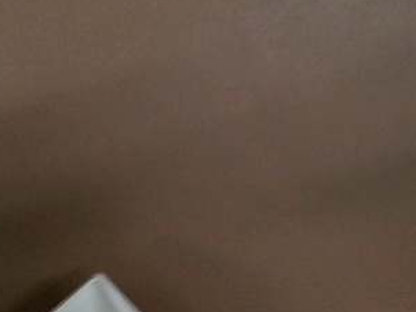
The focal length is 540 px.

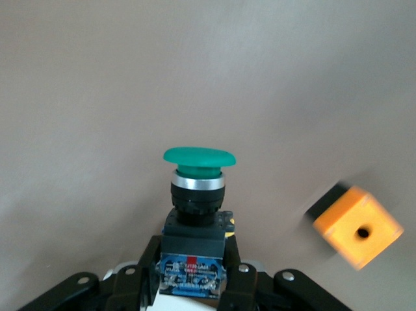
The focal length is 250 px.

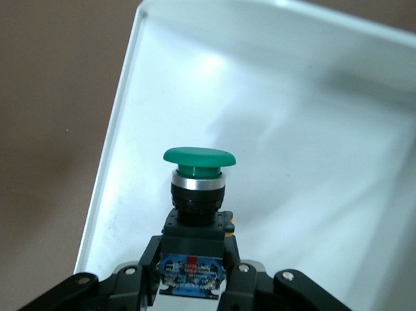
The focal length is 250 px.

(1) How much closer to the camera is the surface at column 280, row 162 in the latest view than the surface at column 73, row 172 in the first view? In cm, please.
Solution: 13
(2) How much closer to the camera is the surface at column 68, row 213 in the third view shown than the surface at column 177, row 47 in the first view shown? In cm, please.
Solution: 11
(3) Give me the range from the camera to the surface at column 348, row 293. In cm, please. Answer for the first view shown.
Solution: 42
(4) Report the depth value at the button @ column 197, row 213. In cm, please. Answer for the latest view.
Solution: 13
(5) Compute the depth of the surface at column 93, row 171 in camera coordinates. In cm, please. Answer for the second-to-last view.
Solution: 35
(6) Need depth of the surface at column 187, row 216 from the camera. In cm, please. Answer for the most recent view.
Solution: 14
